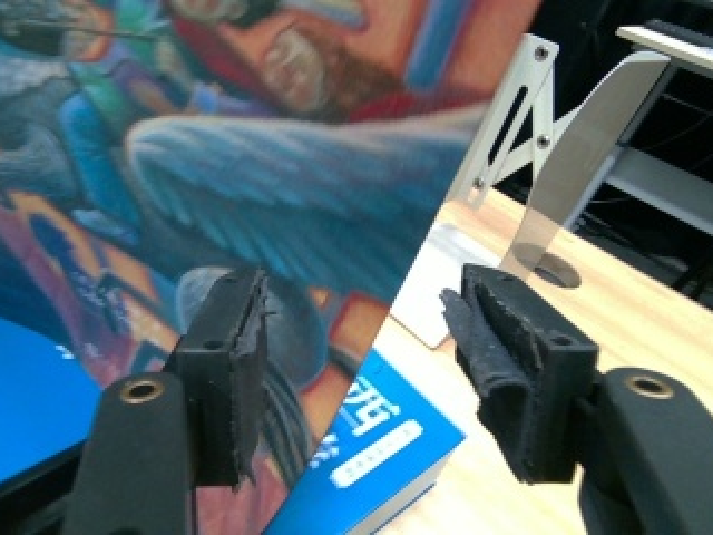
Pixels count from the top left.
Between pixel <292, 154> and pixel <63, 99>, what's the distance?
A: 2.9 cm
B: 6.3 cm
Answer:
B: 6.3 cm
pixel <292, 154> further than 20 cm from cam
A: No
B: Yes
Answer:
A: No
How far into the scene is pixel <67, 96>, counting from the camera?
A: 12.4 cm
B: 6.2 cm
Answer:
A: 12.4 cm
